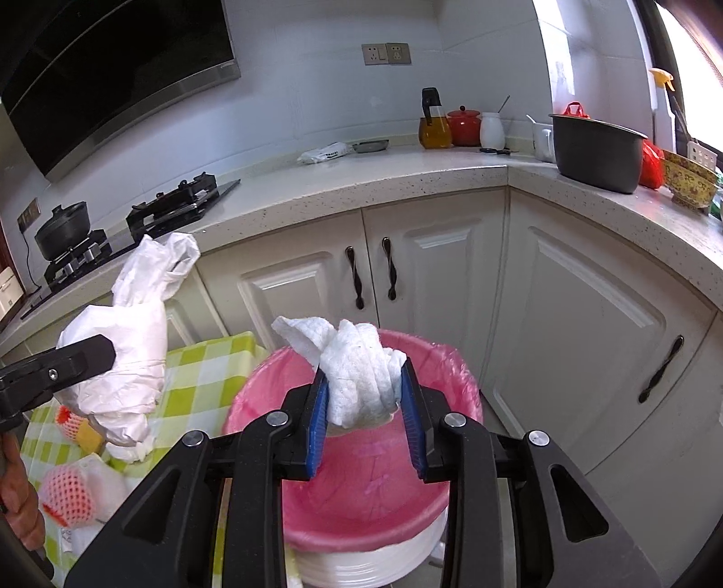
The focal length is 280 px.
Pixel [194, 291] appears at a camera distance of 43.1 centimetres.
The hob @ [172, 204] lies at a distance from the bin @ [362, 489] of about 67.5 centimetres.
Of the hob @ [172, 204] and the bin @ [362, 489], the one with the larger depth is the hob.
